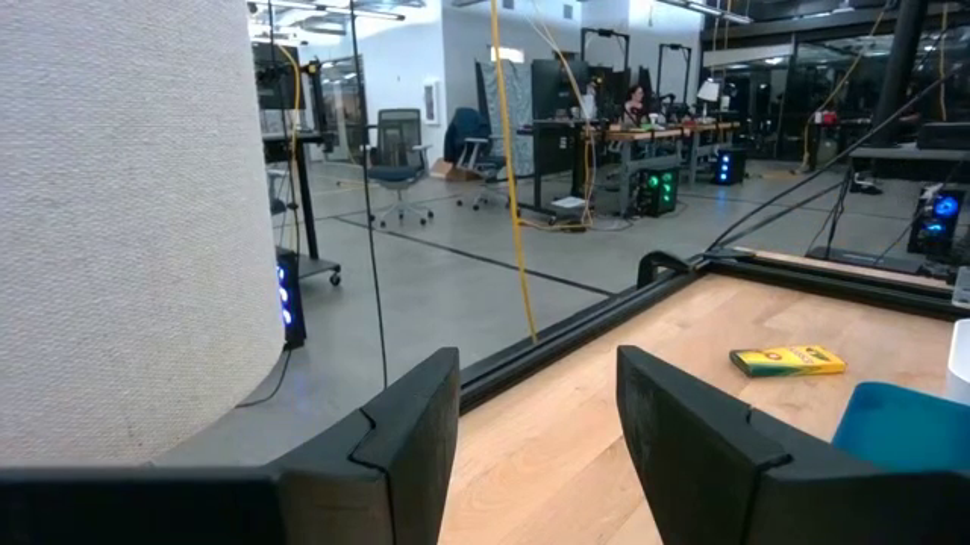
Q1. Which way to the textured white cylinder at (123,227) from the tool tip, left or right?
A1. Left for the textured white cylinder at (123,227).

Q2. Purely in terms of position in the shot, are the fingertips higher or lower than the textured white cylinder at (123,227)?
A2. In the shot, the fingertips appear lower than the textured white cylinder at (123,227).

